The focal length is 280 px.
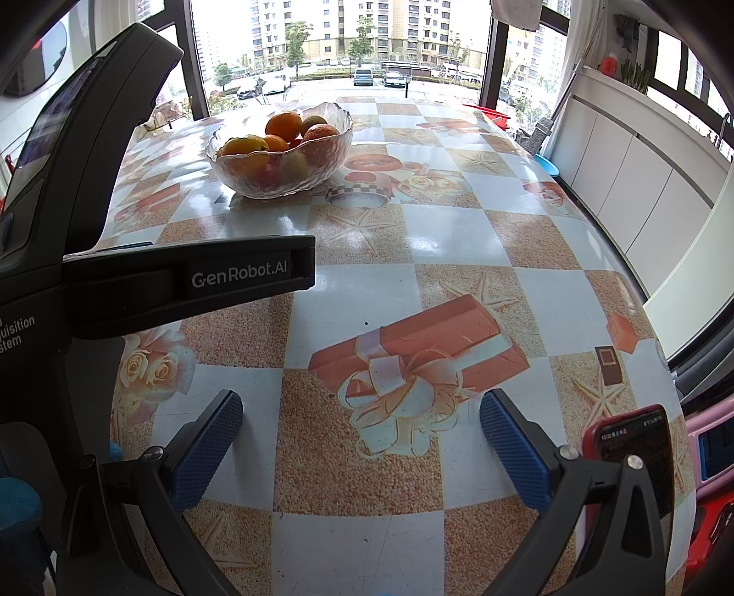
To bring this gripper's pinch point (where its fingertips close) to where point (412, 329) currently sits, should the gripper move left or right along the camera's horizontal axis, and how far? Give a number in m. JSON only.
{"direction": "right", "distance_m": 0.024}

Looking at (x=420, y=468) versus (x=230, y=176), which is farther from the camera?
(x=230, y=176)

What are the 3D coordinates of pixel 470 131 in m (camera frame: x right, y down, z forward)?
(0.152, -0.250, 0.306)

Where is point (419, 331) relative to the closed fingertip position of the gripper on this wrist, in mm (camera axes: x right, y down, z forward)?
(27, -28, 5)

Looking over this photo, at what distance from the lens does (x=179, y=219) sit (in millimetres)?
198

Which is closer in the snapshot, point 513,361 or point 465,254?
point 513,361

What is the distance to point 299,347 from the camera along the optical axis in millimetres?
129

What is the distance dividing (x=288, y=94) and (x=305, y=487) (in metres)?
3.317

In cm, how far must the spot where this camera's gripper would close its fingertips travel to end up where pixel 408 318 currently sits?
4.2

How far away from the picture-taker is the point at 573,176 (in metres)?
1.147

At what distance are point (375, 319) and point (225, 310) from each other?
0.082m

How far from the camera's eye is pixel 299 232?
178 mm

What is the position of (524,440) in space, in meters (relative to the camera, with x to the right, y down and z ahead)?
(0.053, 0.041, 0.072)

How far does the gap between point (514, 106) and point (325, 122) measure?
1957mm

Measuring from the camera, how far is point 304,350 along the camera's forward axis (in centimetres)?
12.8

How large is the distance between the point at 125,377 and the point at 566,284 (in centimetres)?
28.0

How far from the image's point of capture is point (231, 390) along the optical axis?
105mm

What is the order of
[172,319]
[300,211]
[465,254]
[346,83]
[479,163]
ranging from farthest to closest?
[346,83] → [479,163] → [300,211] → [465,254] → [172,319]

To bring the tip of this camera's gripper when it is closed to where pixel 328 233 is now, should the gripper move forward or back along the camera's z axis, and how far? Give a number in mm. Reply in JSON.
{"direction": "forward", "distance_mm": 47}

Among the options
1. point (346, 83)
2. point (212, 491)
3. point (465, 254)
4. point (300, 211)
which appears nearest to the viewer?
point (212, 491)

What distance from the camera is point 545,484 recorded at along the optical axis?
55 millimetres

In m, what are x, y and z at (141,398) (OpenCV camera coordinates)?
(-0.115, 0.045, 0.110)

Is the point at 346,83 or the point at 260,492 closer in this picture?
the point at 260,492

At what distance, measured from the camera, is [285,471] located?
3.83 inches

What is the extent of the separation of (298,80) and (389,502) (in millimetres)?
3618

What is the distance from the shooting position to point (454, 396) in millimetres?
115

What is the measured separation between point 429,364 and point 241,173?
17.0 cm
